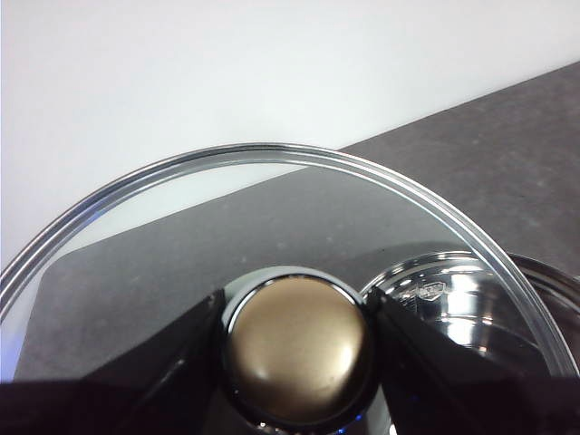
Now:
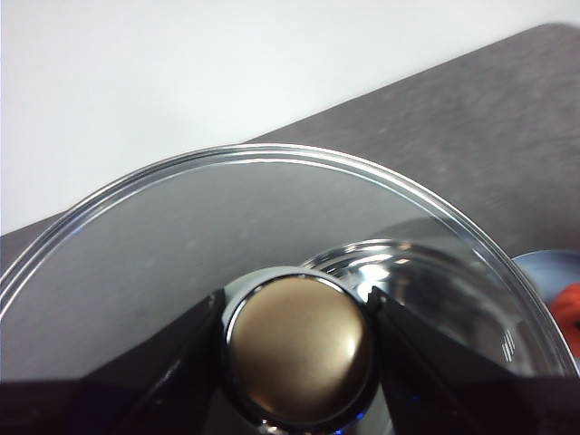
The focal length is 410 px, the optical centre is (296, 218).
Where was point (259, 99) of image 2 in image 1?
[351, 109]
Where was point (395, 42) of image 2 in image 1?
[493, 53]
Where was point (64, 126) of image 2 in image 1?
[178, 132]
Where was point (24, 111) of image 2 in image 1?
[147, 118]
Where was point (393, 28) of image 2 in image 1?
[492, 39]
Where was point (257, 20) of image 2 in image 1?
[355, 34]
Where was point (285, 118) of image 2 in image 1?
[375, 128]
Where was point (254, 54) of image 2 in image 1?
[349, 67]
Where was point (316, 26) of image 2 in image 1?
[412, 39]
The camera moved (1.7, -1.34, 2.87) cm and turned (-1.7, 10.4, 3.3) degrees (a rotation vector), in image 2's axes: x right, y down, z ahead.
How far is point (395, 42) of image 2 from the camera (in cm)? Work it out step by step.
Same point in image 1: (493, 53)
Lens distortion: small
With the camera's turn undone = (493, 53) rotated by (1.7, -10.4, -3.3) degrees = (400, 41)
Disparity in x = 400 − 395 = 5 px, too small to triangulate
Depth by eye ≈ 83.8 cm
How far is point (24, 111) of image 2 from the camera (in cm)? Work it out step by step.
Same point in image 1: (147, 118)
Lens distortion: small
With the camera's turn undone = (147, 118) rotated by (1.7, -10.4, -3.3) degrees = (47, 107)
Disparity in x = 47 − 24 = 23 px
Pixels from centre = 47 − 296 = -249 px
Depth = (focal length × move right − pixels from centre × move ahead) / disparity = (410 × 1.7 − (-249) × 2.87) / 23 = (697 − (-714.63)) / 23 = 1411.63 / 23 = 61.4 cm
